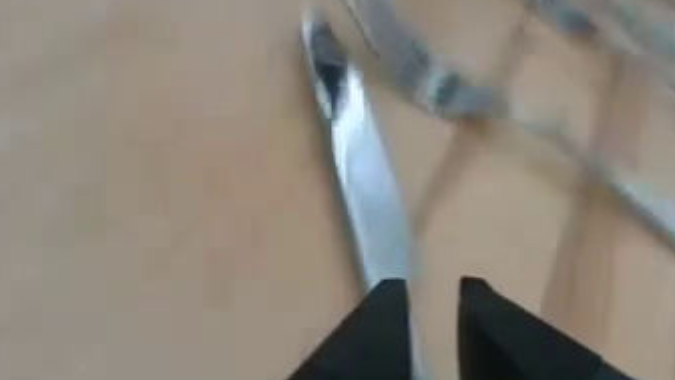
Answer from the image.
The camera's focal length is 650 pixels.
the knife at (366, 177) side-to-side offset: 1 cm to the left.
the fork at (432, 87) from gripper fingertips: 14 cm.
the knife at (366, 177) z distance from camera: 19 cm.
